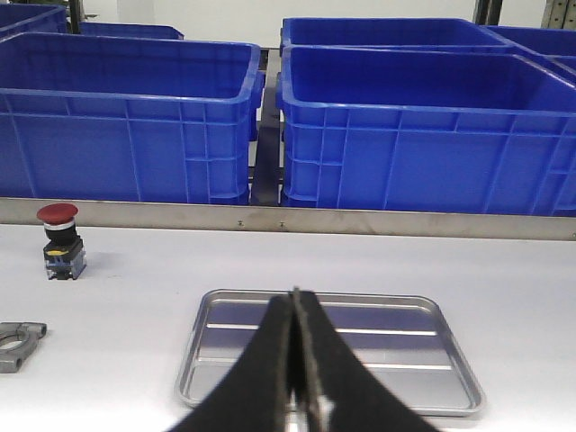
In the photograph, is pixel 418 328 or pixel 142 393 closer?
pixel 142 393

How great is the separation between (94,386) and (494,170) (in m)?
0.511

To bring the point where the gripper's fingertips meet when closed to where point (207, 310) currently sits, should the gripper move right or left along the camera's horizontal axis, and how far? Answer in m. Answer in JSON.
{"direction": "left", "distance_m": 0.080}

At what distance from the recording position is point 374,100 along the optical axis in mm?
832

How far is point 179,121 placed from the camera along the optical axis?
0.541 meters

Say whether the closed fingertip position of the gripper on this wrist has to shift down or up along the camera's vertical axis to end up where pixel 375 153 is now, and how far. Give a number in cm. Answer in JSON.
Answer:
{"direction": "up", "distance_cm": 9.9}

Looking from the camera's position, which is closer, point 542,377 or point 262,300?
point 542,377

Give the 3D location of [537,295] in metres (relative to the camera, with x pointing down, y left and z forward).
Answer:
(0.098, -0.276, 0.490)

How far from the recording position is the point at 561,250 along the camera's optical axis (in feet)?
1.921

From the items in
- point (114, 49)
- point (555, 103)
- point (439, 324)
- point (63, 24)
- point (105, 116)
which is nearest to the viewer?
point (439, 324)

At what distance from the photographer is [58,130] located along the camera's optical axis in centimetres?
55.0

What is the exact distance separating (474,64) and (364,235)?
41.5 cm

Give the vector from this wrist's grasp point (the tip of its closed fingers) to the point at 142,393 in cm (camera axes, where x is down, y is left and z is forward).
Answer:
(11.3, 11.3, 22.9)

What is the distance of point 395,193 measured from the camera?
1.961 feet

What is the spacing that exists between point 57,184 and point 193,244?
20.3 centimetres

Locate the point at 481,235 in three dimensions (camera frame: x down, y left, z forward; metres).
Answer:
(0.041, -0.270, 0.614)

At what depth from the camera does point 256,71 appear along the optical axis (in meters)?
0.642

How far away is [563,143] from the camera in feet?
1.810

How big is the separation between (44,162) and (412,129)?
0.468 metres

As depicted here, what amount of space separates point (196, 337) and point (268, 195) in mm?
263

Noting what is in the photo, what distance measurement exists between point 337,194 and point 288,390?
0.527m

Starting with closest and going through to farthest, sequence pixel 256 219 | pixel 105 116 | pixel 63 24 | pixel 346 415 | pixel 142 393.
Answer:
pixel 346 415 < pixel 142 393 < pixel 105 116 < pixel 256 219 < pixel 63 24

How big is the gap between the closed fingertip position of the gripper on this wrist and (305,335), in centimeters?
2.6

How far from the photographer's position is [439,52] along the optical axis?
2.593ft

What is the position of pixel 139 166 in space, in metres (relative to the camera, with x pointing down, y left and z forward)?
(-0.050, 0.189, 0.577)

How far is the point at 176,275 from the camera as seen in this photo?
500 mm
